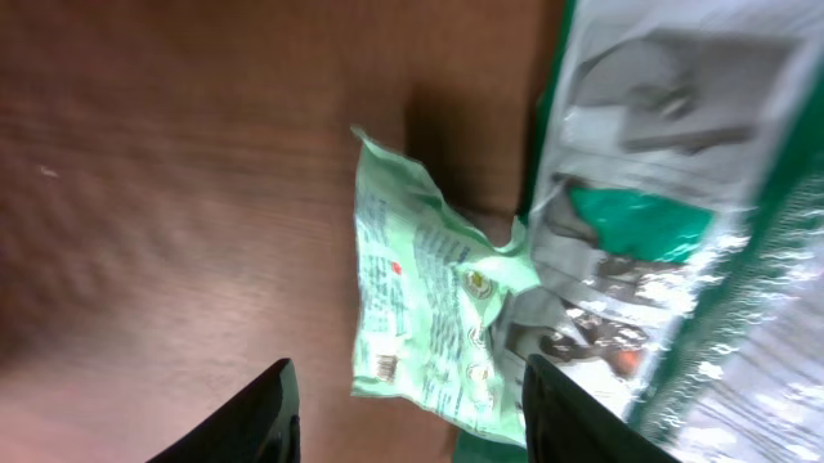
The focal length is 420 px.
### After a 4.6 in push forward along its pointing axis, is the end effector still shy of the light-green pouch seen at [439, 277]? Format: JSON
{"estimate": false}

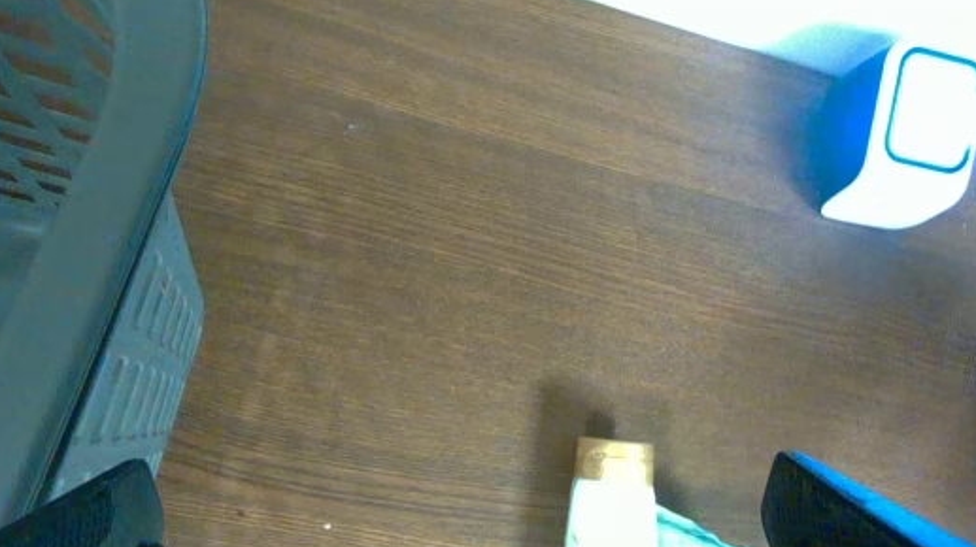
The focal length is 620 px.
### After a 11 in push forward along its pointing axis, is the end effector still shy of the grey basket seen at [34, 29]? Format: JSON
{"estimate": false}

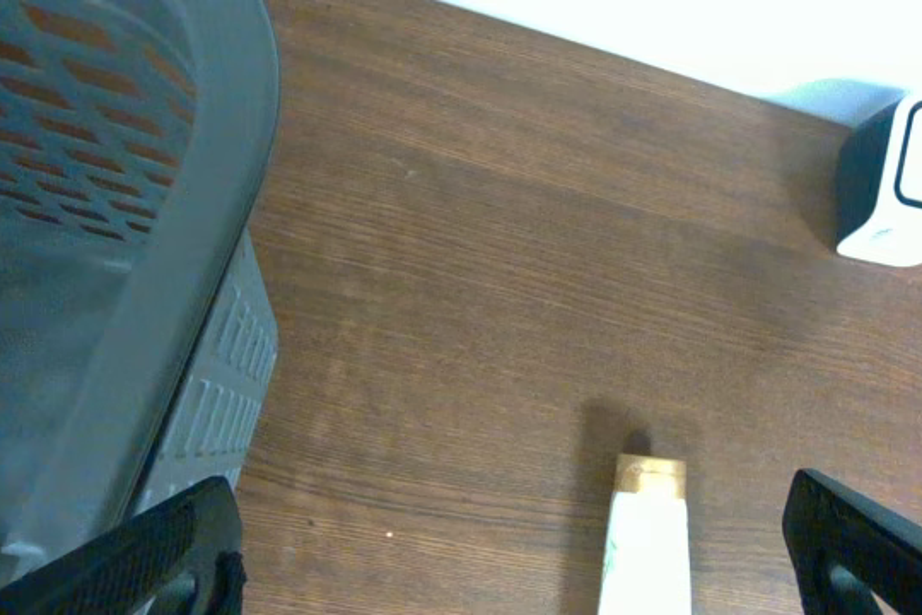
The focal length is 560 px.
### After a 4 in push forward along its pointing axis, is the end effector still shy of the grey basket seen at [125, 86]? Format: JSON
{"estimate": true}

